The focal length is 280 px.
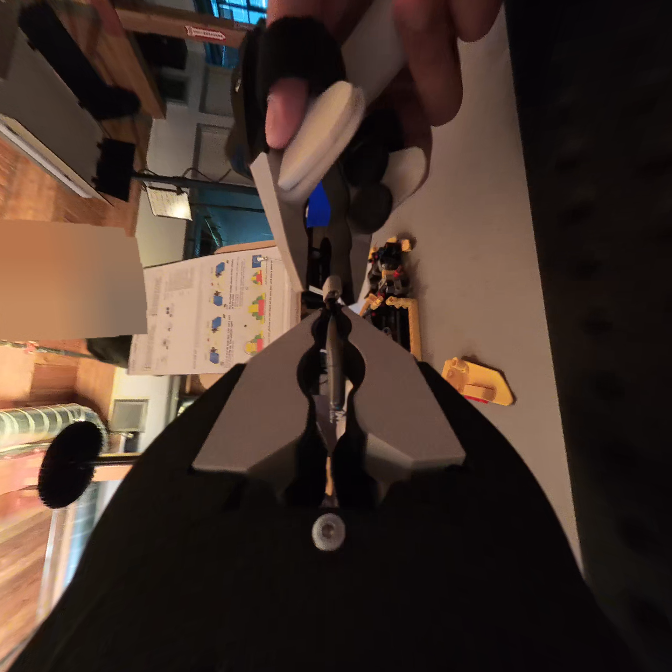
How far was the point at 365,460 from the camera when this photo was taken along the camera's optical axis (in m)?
0.072

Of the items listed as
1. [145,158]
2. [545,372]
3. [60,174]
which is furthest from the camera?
[145,158]

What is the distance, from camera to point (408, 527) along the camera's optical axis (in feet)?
0.165

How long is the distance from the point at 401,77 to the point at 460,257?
122 mm

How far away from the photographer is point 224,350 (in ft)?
2.073

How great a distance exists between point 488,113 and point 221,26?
4.840 meters

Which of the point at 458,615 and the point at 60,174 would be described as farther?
the point at 60,174

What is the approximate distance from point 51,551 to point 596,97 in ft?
13.709

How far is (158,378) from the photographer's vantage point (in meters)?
3.741

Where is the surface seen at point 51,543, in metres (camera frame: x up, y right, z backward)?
(-1.890, -2.589, -2.570)

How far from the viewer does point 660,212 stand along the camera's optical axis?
0.082 m

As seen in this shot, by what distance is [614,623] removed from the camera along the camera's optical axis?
0.301 ft

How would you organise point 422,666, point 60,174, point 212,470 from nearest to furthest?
point 422,666 → point 212,470 → point 60,174

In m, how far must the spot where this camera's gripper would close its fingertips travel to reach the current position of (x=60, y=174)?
0.856

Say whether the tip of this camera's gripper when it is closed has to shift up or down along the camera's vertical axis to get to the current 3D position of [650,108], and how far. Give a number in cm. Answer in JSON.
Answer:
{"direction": "up", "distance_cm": 5.4}

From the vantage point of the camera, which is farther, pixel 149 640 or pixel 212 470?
pixel 212 470

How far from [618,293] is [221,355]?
645mm

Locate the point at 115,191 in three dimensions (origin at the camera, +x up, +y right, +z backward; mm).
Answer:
(383, -585, -748)

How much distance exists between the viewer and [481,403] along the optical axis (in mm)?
190

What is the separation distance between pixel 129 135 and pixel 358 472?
568.6 centimetres

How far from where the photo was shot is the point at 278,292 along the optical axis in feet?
2.024

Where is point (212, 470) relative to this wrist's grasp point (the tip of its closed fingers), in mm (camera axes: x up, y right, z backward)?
(-45, -28, 89)

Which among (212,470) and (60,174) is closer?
(212,470)

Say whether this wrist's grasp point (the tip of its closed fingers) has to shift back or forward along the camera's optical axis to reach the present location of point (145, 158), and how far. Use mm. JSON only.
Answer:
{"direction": "forward", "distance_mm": 4075}

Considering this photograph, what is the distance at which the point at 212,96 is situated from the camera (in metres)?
4.697

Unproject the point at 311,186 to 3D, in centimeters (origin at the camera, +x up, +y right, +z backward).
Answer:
(6.4, -1.1, -12.2)

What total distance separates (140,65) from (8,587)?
5.941 meters
